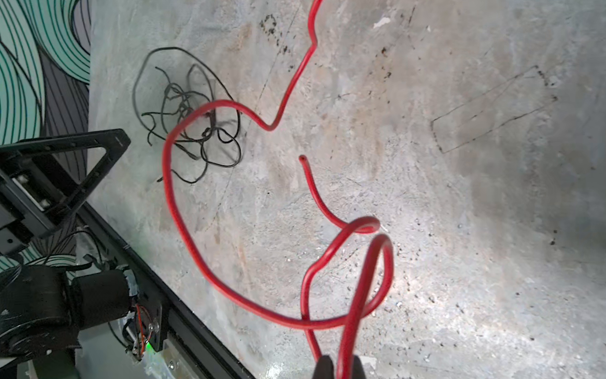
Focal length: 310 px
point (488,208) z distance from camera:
5.8 inches
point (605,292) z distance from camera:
4.6 inches
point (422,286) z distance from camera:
6.8 inches
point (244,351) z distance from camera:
11.8 inches
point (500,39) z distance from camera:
5.6 inches
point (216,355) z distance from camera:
13.1 inches
